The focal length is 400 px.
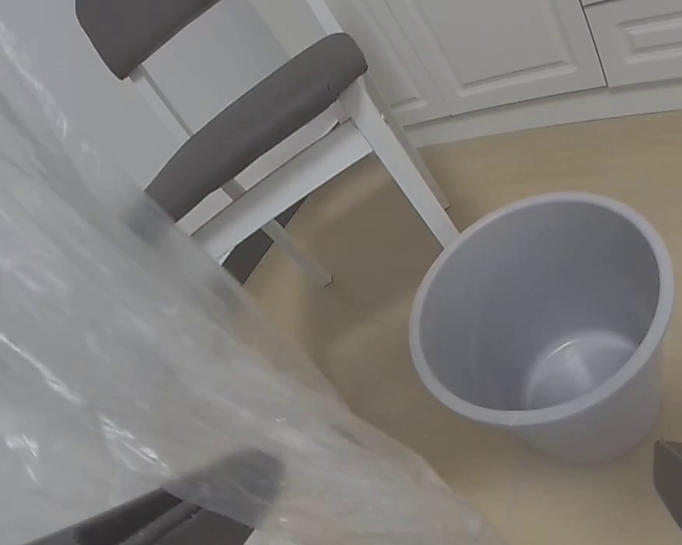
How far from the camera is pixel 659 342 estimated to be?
20.1 centimetres

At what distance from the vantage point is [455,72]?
2.755ft

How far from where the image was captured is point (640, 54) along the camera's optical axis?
0.543 meters

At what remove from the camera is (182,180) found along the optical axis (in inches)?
15.91

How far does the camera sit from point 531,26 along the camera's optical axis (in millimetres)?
637

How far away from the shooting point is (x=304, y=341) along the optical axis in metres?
0.891

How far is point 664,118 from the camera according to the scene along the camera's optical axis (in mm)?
593

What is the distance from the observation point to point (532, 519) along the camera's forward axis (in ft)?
1.258

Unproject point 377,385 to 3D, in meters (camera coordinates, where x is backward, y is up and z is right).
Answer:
(-0.675, -0.190, 0.056)

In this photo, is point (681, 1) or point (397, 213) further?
point (397, 213)

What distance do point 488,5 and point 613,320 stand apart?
642 mm

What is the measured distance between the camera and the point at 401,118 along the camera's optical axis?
1.063 m

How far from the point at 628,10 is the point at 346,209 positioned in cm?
86.6

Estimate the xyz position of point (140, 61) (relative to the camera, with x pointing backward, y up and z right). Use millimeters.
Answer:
(-654, 354, -370)

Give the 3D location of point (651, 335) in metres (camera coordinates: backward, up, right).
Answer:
(-0.204, -0.044, 0.192)

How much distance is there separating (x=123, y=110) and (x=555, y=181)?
1093 millimetres

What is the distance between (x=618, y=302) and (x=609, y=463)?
185 millimetres

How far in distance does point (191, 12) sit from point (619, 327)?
79.6 centimetres

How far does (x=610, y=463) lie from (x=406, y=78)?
92.1 cm

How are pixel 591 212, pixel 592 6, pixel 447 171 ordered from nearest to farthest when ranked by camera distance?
1. pixel 591 212
2. pixel 592 6
3. pixel 447 171

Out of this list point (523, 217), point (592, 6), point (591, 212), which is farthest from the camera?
point (592, 6)

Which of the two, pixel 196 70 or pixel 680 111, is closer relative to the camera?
pixel 680 111

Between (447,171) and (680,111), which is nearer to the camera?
(680,111)
